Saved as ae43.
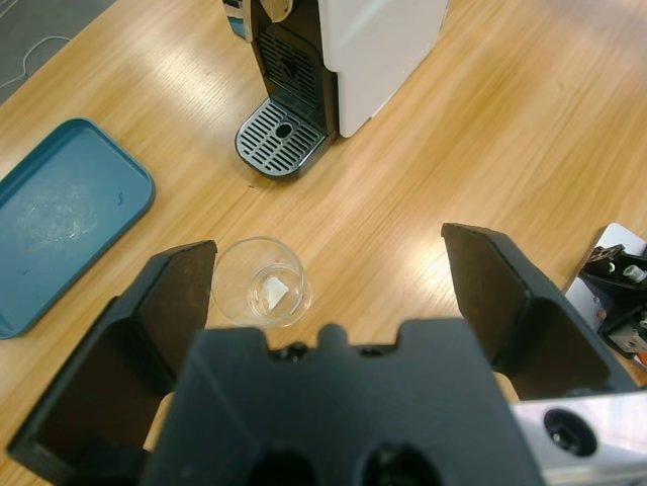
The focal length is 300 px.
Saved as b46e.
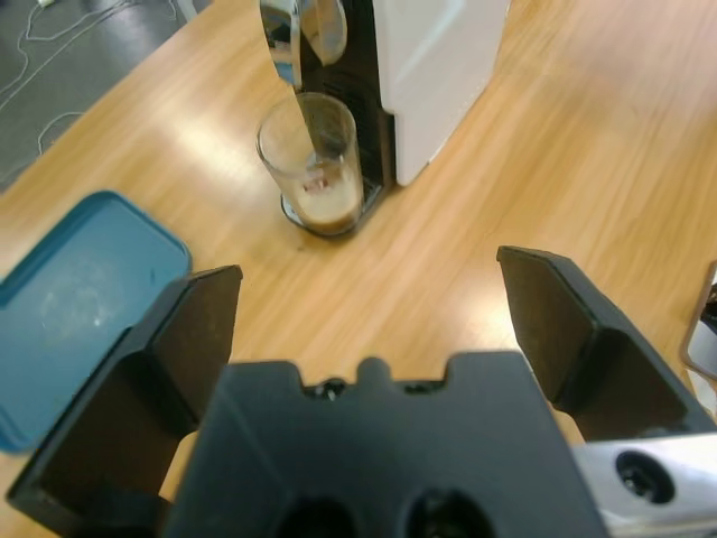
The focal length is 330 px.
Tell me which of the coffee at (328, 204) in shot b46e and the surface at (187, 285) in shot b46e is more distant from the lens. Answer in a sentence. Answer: The coffee at (328, 204) in shot b46e is the farther one.
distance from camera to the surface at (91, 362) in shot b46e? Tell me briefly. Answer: Close to 30.8cm.
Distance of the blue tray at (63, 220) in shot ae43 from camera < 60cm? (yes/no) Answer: Yes.
